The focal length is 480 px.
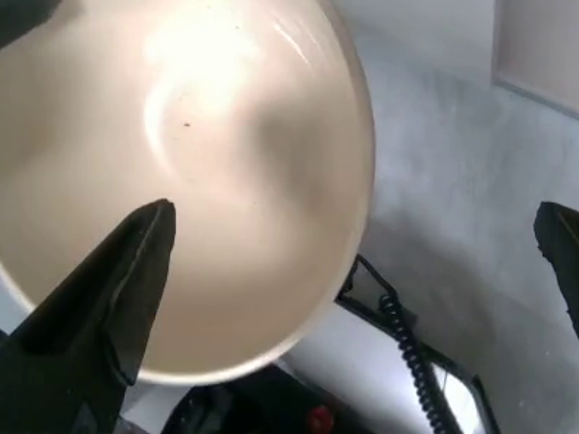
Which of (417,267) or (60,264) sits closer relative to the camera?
(60,264)

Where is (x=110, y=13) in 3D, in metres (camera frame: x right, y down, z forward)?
(-0.060, -0.068, 0.166)

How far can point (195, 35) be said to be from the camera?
0.165m

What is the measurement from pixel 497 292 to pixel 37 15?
0.647m

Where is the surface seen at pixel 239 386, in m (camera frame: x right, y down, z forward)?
(-0.057, 0.195, 0.553)

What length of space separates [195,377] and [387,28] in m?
0.543

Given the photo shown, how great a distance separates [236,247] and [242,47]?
7.0 cm

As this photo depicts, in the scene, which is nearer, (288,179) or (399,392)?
(288,179)

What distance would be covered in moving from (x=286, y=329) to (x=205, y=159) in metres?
0.075

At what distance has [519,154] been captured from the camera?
66.5 cm

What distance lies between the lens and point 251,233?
0.587 feet

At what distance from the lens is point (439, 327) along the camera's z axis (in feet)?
2.264

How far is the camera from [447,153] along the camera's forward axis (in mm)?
707

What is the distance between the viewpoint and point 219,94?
0.174 m

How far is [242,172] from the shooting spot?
0.590 ft

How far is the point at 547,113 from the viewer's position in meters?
0.655

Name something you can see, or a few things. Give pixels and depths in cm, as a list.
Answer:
- grey floor (472, 299): 67.4 cm

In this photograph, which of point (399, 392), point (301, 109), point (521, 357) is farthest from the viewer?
point (521, 357)
